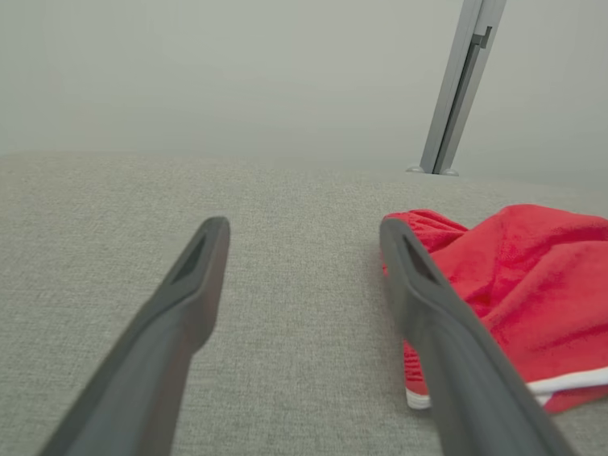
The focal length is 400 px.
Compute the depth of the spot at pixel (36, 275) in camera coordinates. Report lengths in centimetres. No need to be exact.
Roughly 27 centimetres from the viewpoint.
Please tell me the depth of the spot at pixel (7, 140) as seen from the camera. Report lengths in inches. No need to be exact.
Somewhere near 30 inches.
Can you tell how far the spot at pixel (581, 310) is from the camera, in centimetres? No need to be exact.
It's 22 centimetres away.
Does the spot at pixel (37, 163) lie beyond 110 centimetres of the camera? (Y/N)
N
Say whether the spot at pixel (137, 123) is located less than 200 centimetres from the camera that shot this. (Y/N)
Y
